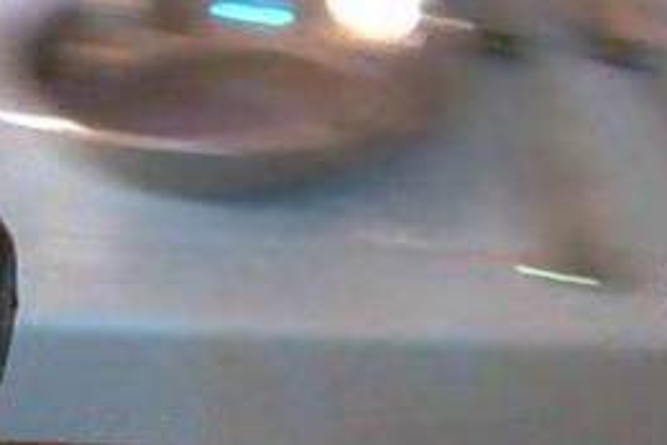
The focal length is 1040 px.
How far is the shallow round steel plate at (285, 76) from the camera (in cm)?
32.5
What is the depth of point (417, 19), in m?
0.337
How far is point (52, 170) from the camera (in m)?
0.296
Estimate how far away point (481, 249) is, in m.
0.255
